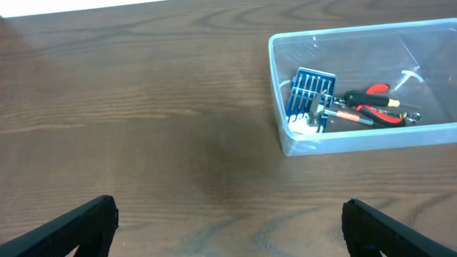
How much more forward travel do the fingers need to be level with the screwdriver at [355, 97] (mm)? 286 mm.
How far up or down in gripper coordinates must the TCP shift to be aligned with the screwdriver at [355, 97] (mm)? 46 mm down.
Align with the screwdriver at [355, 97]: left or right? Right.
